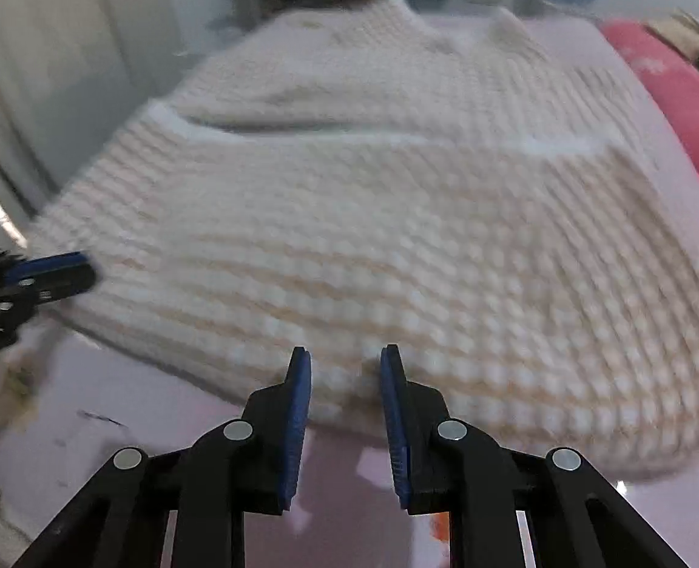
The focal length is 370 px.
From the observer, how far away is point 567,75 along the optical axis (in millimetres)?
243

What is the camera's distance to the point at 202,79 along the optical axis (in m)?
0.32

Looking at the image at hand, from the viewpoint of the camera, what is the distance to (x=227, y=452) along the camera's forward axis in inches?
2.59

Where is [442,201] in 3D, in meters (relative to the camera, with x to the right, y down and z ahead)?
(0.046, -0.041, 0.178)

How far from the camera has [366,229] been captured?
16.8 centimetres

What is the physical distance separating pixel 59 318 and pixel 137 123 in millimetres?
169

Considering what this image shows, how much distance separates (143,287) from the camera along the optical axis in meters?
0.17

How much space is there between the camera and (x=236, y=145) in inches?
9.26

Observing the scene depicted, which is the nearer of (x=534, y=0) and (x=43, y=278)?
(x=43, y=278)

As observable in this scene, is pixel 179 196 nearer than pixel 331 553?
No

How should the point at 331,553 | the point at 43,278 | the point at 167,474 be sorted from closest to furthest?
the point at 167,474 < the point at 331,553 < the point at 43,278

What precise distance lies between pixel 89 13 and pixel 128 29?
0.659ft

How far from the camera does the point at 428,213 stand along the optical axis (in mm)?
175

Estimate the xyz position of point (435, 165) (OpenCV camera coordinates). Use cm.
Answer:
(4.6, -6.3, 18.9)

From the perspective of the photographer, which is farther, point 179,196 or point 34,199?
point 34,199

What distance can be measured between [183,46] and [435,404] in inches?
60.83

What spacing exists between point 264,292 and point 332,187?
0.07 m

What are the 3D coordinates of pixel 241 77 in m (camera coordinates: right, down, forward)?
(-0.099, -0.188, 0.296)

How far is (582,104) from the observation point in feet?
0.70

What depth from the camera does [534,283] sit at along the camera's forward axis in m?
0.14

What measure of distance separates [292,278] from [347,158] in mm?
88

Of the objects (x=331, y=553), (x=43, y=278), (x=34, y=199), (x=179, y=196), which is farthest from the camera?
(x=34, y=199)

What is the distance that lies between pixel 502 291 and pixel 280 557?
0.13m
